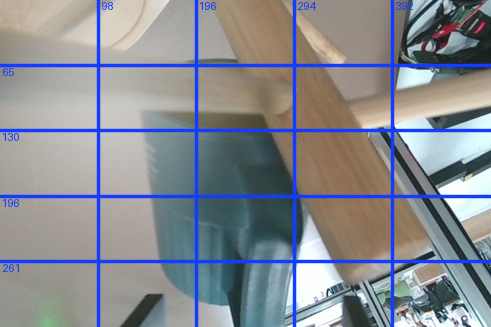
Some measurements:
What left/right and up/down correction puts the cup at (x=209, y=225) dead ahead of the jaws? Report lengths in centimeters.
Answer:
1.3 cm to the left / 4.9 cm up
